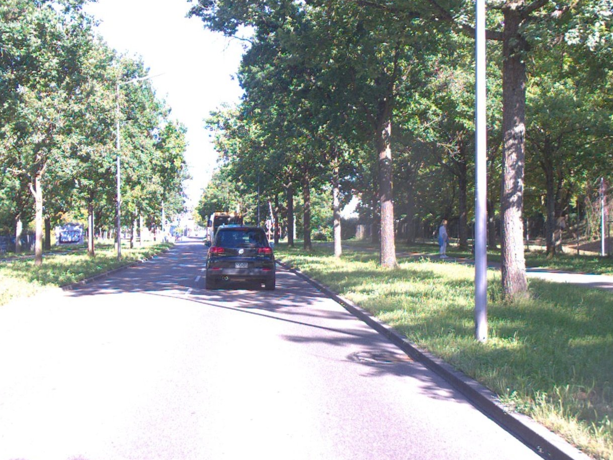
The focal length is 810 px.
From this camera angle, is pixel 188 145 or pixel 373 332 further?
pixel 188 145

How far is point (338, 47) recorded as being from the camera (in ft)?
59.8

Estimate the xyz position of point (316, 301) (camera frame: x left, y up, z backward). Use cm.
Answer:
(-21, -151, -1807)

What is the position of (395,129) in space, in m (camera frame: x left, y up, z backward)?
(-2.99, 3.22, -27.32)

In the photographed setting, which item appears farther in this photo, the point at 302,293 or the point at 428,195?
the point at 428,195

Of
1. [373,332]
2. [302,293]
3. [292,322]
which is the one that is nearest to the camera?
[373,332]

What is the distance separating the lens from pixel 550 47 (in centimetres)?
1438

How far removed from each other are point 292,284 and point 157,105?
3213 cm

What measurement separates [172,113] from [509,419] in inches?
1939

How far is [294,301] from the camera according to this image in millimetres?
18058

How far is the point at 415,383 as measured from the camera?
8.41 metres

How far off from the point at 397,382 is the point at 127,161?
34005 millimetres

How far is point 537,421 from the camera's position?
638 centimetres

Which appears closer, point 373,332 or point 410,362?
point 410,362

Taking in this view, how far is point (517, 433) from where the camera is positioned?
638 centimetres

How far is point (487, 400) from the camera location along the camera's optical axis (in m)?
7.44

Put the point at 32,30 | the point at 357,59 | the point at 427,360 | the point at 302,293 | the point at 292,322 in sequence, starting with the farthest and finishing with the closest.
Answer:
the point at 302,293, the point at 357,59, the point at 32,30, the point at 292,322, the point at 427,360

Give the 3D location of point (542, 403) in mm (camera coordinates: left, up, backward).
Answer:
(-1907, -1332, -6629)

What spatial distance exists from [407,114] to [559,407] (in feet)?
66.7

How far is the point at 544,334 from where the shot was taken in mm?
10253

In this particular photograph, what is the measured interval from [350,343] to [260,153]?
42.0 m

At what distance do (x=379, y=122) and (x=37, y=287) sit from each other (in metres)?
11.5

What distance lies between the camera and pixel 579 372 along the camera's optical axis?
801 cm
